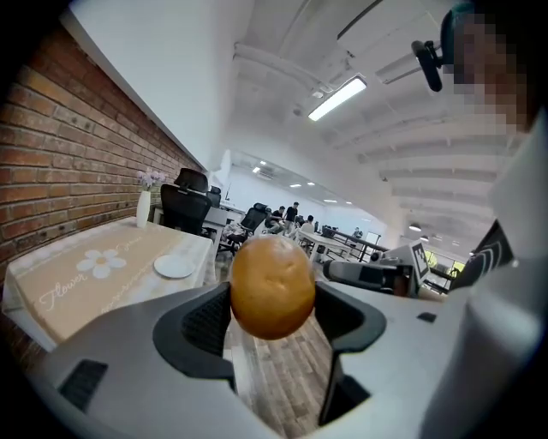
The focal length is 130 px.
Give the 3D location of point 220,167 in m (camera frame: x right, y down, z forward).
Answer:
(-1.199, -1.163, 2.699)

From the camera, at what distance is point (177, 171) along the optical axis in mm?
1430

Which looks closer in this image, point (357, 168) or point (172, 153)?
point (172, 153)

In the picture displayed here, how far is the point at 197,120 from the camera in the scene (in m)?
1.133

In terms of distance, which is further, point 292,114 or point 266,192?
point 266,192

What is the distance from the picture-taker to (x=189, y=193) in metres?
1.025

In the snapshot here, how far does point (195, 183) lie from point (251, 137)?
2.393 meters

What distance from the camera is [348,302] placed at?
6.7 centimetres

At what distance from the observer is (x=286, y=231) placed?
4.628m

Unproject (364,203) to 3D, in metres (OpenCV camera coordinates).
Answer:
(3.470, -0.581, 4.323)

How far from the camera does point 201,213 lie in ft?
3.728

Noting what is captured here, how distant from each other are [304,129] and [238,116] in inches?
70.44

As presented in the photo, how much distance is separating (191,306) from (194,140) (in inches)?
73.71

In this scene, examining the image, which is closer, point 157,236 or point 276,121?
point 157,236

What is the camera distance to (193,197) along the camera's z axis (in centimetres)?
105.2

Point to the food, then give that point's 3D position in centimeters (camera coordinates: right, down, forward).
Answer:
[273, 288], at (0.0, 5.0, 8.6)

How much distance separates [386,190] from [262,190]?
18.474 feet

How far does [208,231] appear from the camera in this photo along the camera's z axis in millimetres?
1461
